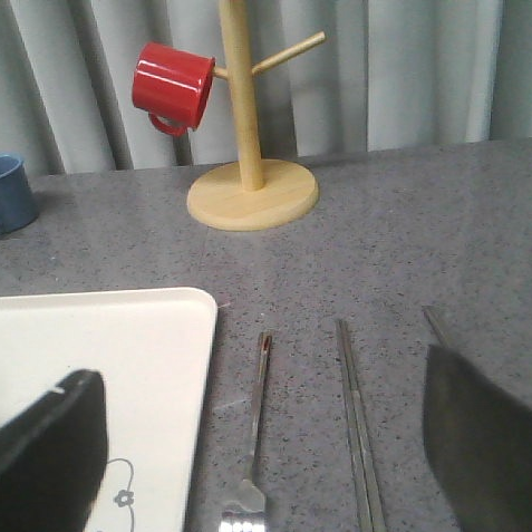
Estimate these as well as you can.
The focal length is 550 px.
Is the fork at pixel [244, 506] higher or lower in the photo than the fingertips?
lower
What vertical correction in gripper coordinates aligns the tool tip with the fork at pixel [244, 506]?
down by 7.0 in
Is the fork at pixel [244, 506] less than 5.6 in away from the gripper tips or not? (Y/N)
N
